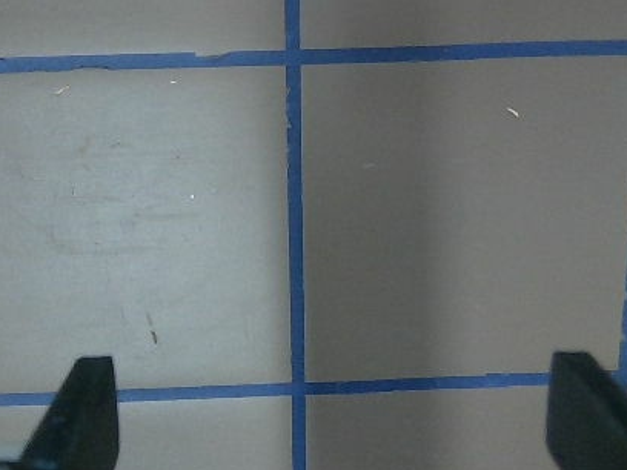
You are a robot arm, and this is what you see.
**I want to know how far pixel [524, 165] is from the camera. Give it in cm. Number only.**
50.7

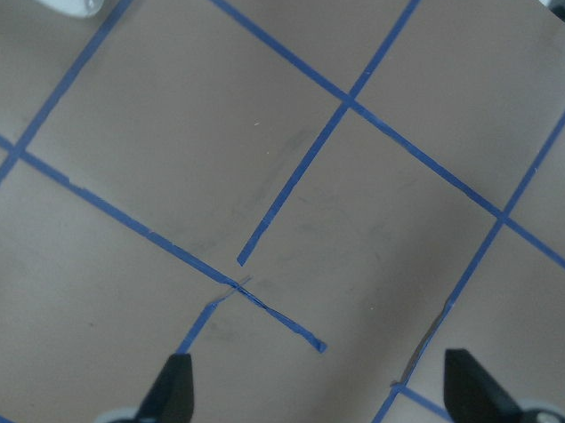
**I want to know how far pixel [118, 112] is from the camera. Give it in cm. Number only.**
41.5

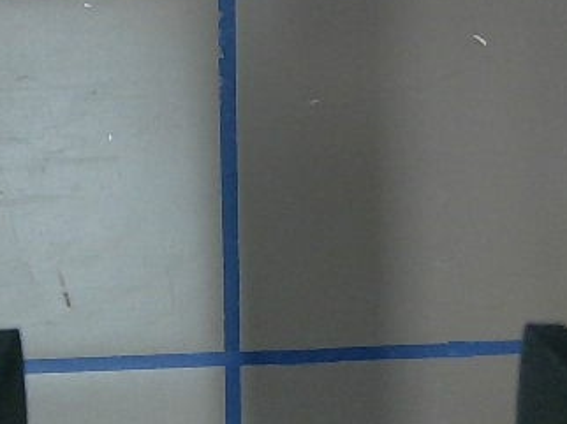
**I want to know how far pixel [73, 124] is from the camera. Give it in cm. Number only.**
48.3

